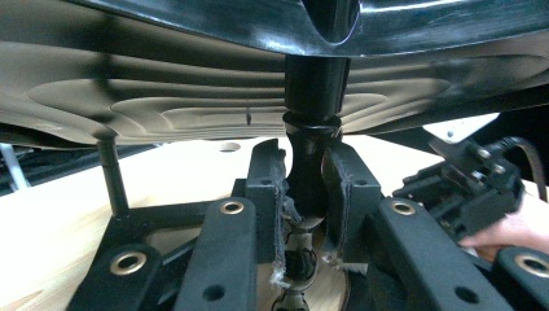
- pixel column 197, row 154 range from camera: 0.49 m
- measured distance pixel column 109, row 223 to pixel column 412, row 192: 0.33 m
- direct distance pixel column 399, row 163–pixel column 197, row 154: 0.36 m
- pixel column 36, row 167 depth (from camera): 1.54 m
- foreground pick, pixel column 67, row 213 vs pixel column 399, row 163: pixel column 67, row 213
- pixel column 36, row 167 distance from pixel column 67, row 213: 1.61 m
